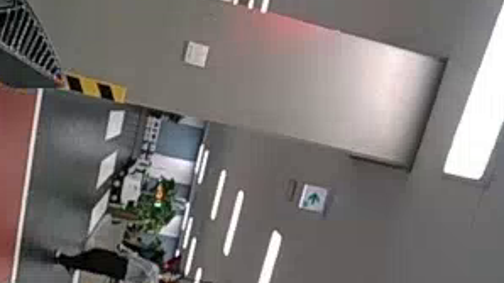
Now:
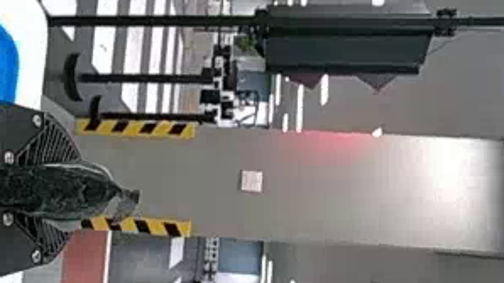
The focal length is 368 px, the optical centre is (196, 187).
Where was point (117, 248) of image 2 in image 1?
[48, 108]
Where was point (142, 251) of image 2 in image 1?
[78, 120]
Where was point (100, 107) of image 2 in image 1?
out of view
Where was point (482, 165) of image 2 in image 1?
[414, 79]
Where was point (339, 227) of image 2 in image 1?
[271, 117]
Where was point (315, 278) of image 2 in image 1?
[244, 170]
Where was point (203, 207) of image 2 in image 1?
[141, 74]
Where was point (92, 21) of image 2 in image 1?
out of view
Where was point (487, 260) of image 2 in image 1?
[390, 168]
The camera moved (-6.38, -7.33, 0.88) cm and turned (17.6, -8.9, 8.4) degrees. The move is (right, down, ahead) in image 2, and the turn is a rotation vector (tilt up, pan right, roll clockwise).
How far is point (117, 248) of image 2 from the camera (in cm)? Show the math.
Match in image 1: (48, 108)
Lens distortion: small
With the camera's turn undone = (48, 108) rotated by (-17.6, 8.9, -8.4) degrees = (111, 240)
Disparity in y = 240 - 248 = -8 px, too small to triangulate
Estimated depth ≈ 325.4 cm
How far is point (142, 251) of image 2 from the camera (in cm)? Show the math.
Match in image 1: (78, 120)
Lens distortion: small
With the camera's turn undone = (78, 120) rotated by (-17.6, 8.9, -8.4) degrees = (139, 247)
Disparity in y = 247 - 251 = -4 px, too small to triangulate
Estimated depth ≈ 410.1 cm
